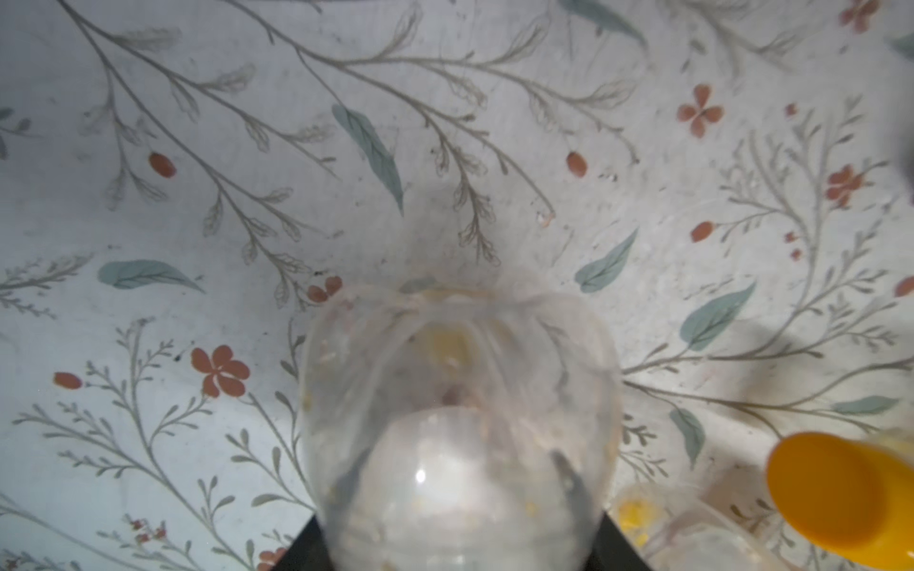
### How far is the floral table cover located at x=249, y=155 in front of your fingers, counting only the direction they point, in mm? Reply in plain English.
Moving straight along its axis, the tool tip reaches the level of the floral table cover located at x=249, y=155 after 46 millimeters.

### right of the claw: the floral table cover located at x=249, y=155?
No

